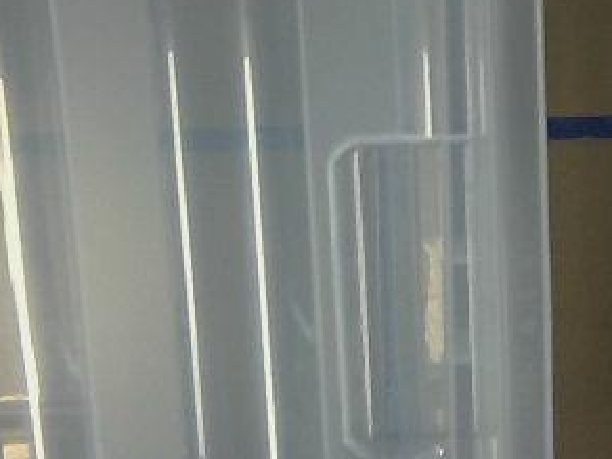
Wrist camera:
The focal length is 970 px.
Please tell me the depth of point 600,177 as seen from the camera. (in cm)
41.7
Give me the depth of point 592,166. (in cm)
41.6
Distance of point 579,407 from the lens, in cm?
44.6
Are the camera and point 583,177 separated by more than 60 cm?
no
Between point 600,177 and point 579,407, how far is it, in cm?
10.8
